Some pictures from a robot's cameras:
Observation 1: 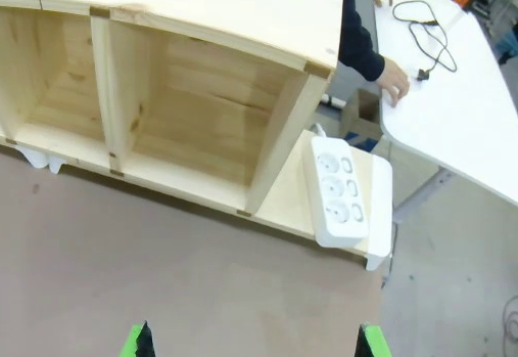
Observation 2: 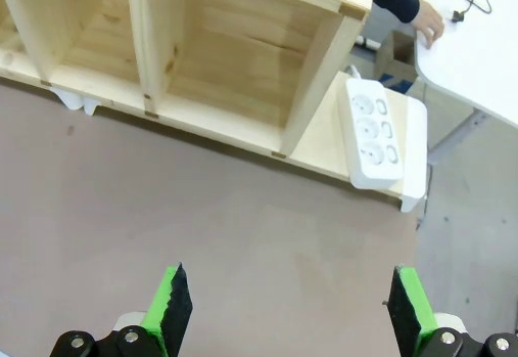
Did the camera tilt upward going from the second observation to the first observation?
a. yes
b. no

a.

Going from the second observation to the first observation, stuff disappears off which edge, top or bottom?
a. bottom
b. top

a.

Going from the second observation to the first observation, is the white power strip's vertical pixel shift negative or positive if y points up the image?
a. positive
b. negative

b.

